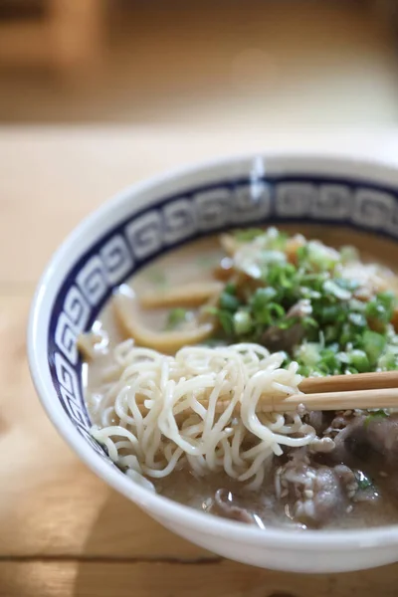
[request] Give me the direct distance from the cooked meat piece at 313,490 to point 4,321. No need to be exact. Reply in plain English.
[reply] 0.21 meters or so.
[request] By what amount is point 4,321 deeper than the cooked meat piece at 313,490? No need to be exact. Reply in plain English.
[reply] The gap is 0.12 meters.
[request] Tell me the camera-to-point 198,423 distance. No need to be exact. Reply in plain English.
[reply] Maybe 0.44 meters.
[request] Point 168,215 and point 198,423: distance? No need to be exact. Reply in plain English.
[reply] Roughly 0.14 meters in a straight line.
